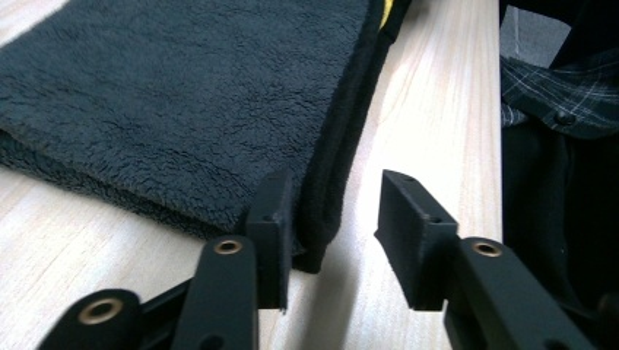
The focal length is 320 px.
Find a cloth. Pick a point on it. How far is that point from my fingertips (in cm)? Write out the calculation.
Where the fingertips would meet: pixel (336, 196), depth ≈ 11.4 cm
Cloth: pixel (174, 98), depth ≈ 14.6 cm
Ahead = object depth - fingertip depth = 14.6 - 11.4 = 3.2 cm
Right of the fingertips ≈ -7.2 cm
Down from the fingertips ≈ -4.3 cm
Total distance = sqrt(ahead^2 + right^2 + down^2) = sqrt(3.2^2 + (-7.2)^2 + (-4.3)^2) = 9.0 cm
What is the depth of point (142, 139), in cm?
13.1
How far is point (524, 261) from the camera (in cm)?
20.8
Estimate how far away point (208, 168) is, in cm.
12.9
